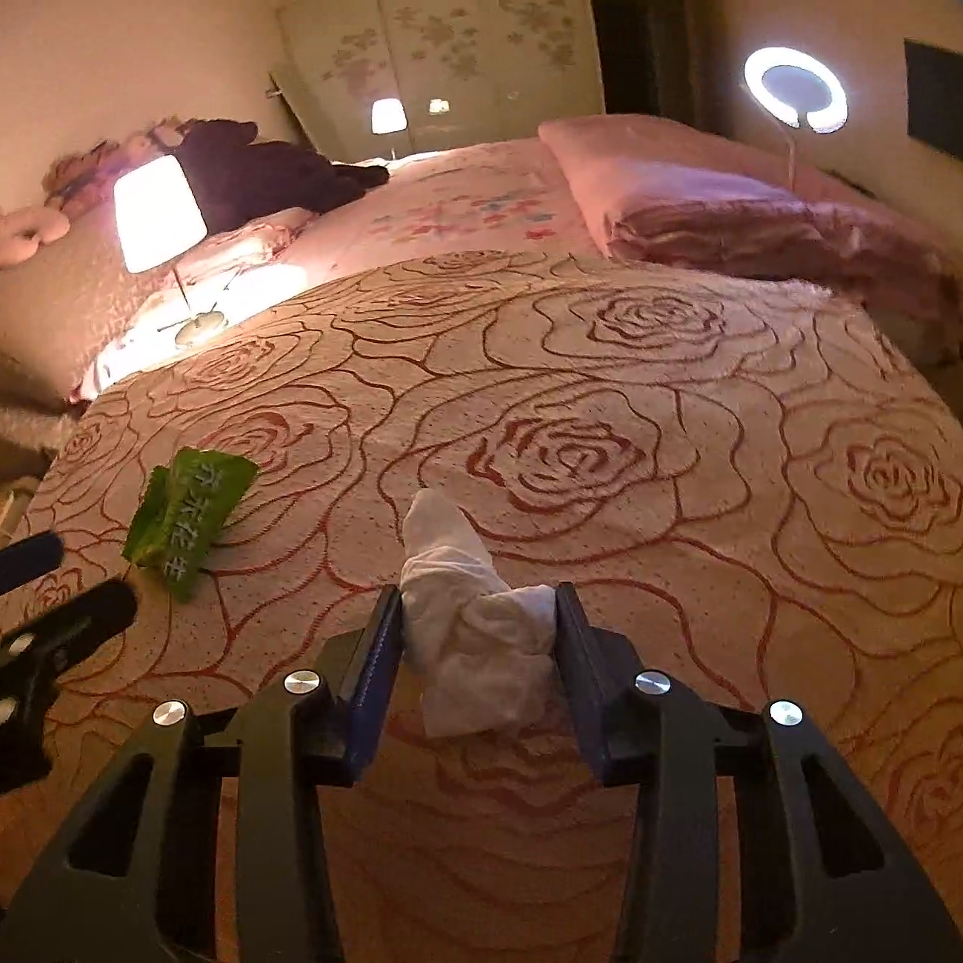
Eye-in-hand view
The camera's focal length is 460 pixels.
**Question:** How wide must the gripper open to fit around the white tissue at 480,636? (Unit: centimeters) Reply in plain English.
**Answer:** The width across the white tissue at 480,636 works out to 3.6 cm.

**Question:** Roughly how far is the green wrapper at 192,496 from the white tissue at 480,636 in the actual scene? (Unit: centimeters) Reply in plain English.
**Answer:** Between the green wrapper at 192,496 and the white tissue at 480,636, the distance is 12.0 cm.

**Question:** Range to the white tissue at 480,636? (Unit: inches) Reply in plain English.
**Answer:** The z-distance from the camera to the white tissue at 480,636 is 4.1 in.

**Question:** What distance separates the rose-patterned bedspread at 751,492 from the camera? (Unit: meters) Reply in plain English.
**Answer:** Relative to the camera, the rose-patterned bedspread at 751,492 sits at a depth of 0.143 m.

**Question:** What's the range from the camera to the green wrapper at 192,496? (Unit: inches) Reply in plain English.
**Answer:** The green wrapper at 192,496 has a depth from the camera of 5.8 in.

